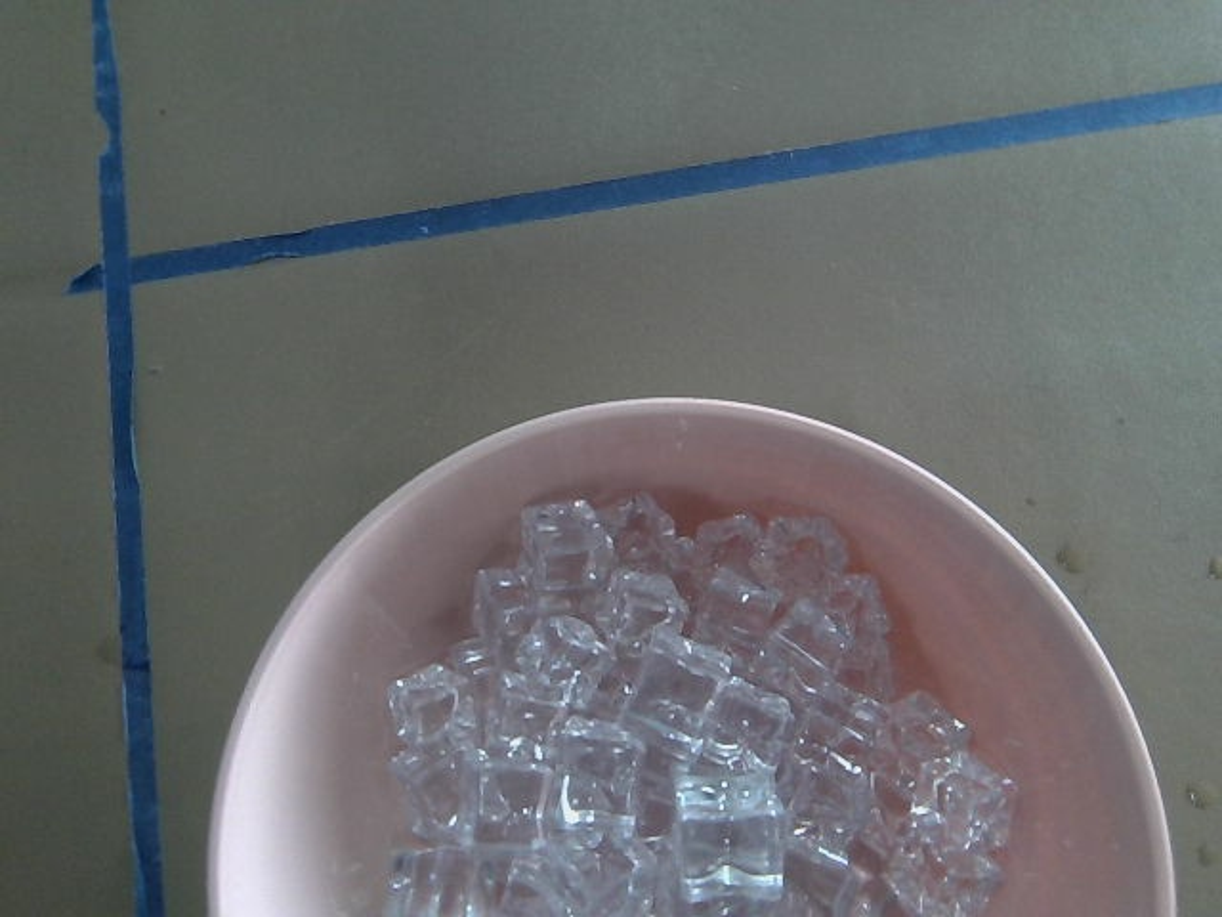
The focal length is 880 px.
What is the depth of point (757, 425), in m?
0.195
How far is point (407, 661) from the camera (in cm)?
25.2
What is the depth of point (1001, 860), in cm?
23.1
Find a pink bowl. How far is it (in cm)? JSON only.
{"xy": [308, 810], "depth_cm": 22.6}
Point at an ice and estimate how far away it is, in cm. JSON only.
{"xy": [562, 654], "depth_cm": 24.6}
